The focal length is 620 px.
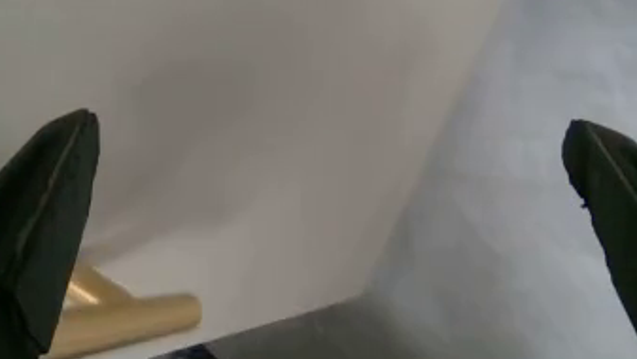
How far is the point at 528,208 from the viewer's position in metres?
0.689

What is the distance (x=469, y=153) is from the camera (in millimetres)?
717

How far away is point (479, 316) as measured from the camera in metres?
0.685

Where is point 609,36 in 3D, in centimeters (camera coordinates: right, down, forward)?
(31.8, -15.6, 68.6)

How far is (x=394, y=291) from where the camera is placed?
718 millimetres

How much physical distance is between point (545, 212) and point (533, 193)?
2.3 cm

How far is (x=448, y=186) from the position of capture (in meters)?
0.719

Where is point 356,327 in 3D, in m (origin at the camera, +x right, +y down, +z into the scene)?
(0.043, 0.173, 0.731)

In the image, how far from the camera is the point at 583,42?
69.4 cm

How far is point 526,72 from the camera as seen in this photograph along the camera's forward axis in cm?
70.9

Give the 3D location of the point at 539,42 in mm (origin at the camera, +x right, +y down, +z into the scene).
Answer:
(250, -155, 708)

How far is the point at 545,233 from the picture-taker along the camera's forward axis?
679 millimetres

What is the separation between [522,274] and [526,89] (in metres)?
0.206

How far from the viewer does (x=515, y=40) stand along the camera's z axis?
71.8 centimetres

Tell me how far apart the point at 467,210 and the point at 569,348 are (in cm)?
17.3
